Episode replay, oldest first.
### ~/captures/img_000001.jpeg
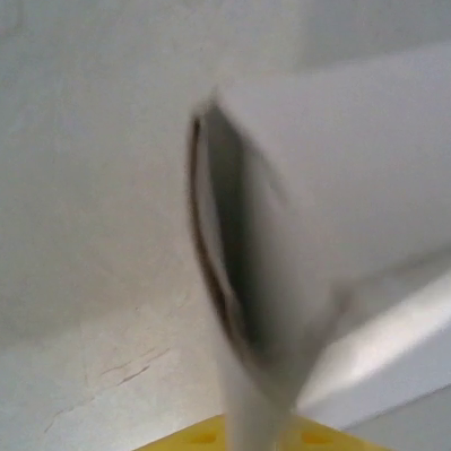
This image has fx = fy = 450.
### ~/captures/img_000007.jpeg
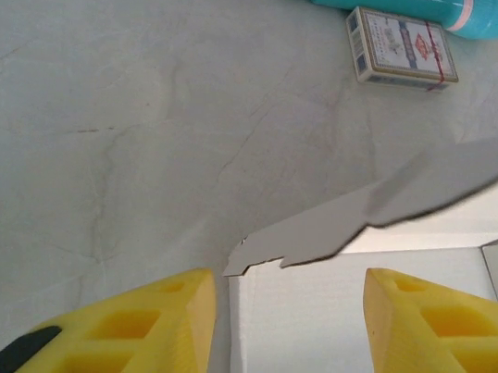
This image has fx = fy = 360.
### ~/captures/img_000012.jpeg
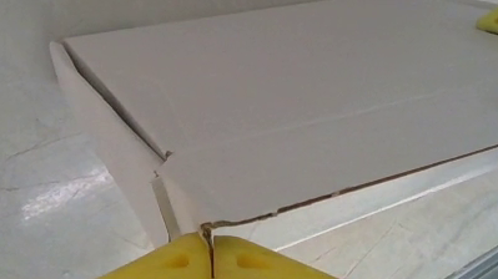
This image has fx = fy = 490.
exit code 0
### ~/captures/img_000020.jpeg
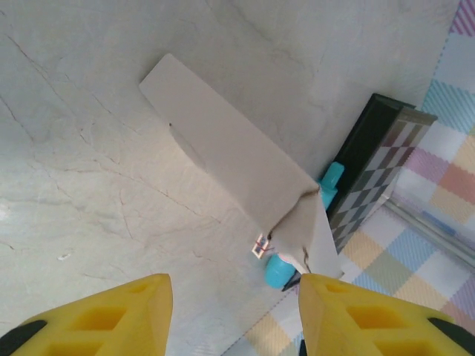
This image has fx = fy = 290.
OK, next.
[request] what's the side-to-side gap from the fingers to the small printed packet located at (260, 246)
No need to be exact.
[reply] Right 4 centimeters.
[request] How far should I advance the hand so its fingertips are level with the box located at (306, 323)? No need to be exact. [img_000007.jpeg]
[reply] 7 centimeters.
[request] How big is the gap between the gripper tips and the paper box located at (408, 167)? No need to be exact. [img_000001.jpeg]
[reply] 10 centimeters.
